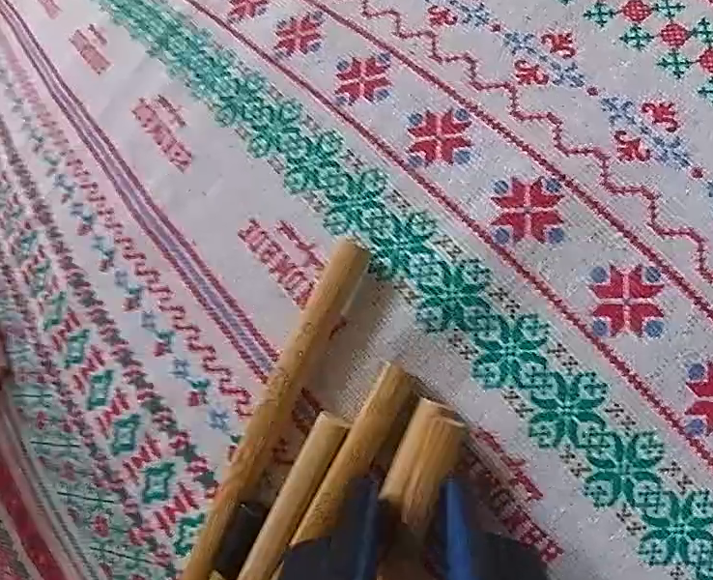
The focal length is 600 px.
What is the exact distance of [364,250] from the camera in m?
0.138

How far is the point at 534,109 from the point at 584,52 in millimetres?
19

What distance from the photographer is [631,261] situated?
113 millimetres

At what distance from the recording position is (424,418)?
117 mm

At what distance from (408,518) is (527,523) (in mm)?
25

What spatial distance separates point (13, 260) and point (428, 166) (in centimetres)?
16.3

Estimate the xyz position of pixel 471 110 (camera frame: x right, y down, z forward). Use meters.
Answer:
(0.026, -0.042, 0.134)

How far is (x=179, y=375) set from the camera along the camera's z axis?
0.155 meters

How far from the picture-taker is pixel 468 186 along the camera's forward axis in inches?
5.13

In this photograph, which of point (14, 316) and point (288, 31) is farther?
point (14, 316)

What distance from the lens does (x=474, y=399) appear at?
4.81 inches

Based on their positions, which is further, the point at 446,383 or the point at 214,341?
the point at 214,341

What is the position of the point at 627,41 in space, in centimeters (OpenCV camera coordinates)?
(6.1, -6.0, 12.0)

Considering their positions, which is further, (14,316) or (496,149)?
(14,316)

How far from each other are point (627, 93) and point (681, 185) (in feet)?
0.081

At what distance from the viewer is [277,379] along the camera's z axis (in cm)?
13.6

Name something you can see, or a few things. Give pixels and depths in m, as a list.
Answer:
- chopstick [423,465]: 0.114 m
- patterned desk [616,145]: 0.117 m

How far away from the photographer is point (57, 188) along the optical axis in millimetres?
196
